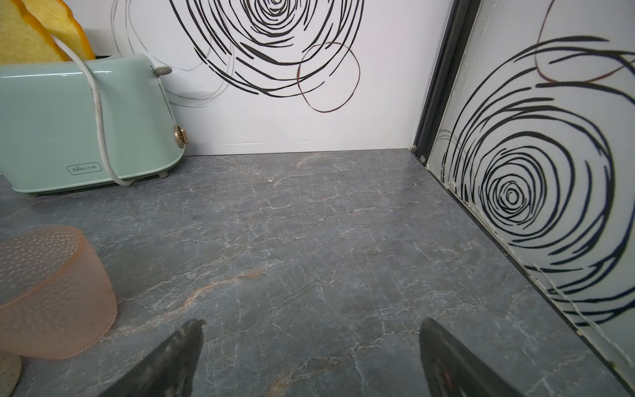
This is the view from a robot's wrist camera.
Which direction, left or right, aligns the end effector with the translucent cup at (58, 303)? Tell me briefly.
Left, that's it.
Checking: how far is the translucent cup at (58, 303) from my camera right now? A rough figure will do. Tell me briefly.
I'd estimate 6 in.
